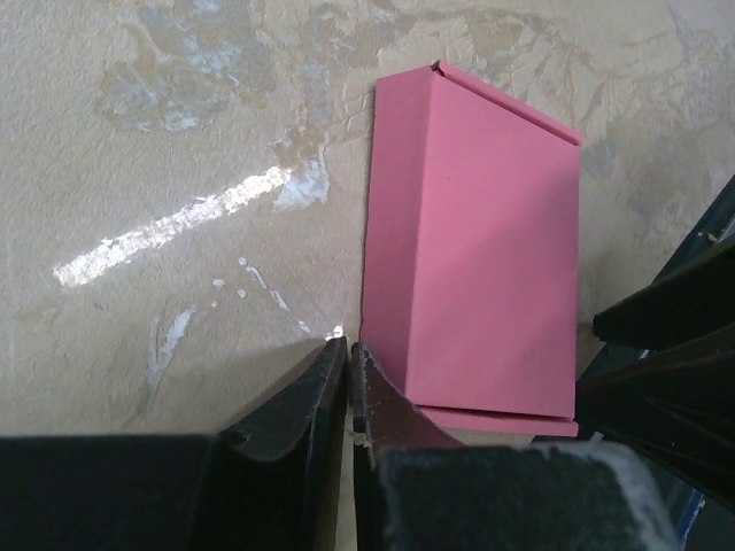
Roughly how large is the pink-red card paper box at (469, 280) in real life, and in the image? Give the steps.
Physical size ≈ 12.4 cm
Edge pixels: (467, 428), (473, 78)
Apparent size = √((473 - 467)² + (428 - 78)²) = 350 px
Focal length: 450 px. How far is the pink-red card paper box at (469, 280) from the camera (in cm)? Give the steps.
Distance = focal length × physical size / apparent size = 450 × 12.4 / 350 = 15.9 cm
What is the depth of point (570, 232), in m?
0.183
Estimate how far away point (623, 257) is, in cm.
24.9
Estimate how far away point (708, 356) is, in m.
0.132
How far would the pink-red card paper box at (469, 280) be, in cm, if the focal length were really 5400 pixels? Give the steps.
Distance = focal length × physical size / apparent size = 5400 × 12.4 / 350 = 191.3 cm
